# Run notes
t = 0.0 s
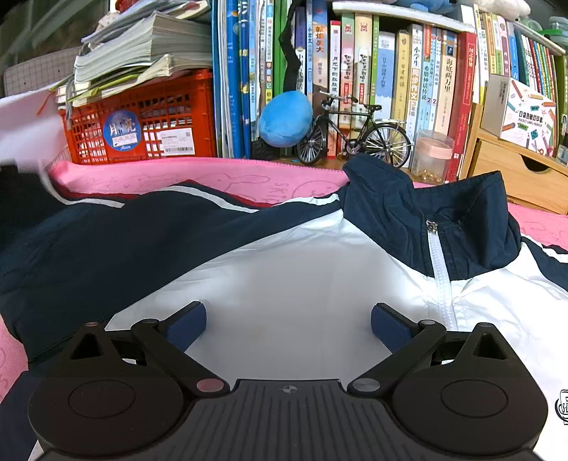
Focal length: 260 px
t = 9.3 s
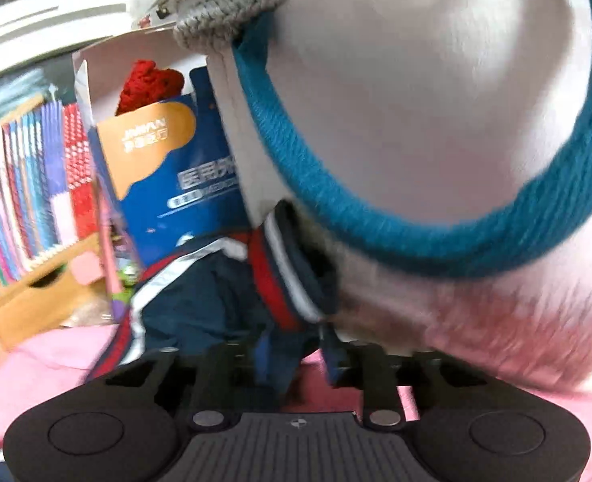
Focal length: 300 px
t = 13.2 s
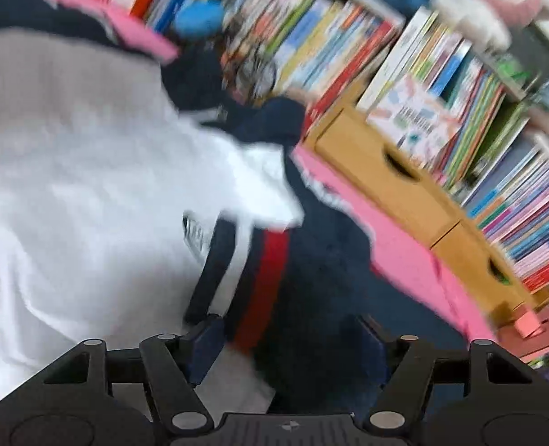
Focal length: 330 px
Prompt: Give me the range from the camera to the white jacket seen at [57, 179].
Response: 16.0 cm

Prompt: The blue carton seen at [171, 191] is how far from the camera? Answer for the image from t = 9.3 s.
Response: 21.7 cm

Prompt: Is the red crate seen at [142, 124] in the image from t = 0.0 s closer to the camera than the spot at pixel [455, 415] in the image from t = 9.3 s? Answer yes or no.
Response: no

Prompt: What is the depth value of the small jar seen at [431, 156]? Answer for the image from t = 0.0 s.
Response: 30.7 cm

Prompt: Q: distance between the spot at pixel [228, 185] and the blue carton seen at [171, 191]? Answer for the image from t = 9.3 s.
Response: 4.7 cm

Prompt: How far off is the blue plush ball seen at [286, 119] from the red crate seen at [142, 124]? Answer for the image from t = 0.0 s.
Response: 23.7 cm

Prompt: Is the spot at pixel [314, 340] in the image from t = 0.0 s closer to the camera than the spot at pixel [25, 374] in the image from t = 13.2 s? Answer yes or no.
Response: no

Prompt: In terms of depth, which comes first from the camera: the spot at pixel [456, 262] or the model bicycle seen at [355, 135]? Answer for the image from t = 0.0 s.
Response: the spot at pixel [456, 262]

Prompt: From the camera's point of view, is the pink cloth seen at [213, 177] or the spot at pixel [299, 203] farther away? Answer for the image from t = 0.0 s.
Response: the pink cloth seen at [213, 177]

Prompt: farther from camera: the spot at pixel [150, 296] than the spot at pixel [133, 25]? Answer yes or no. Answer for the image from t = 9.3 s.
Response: no

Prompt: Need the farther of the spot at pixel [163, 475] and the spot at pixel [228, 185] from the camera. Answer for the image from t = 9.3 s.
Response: the spot at pixel [228, 185]

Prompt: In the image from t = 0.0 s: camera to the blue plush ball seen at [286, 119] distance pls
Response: 29.3 cm

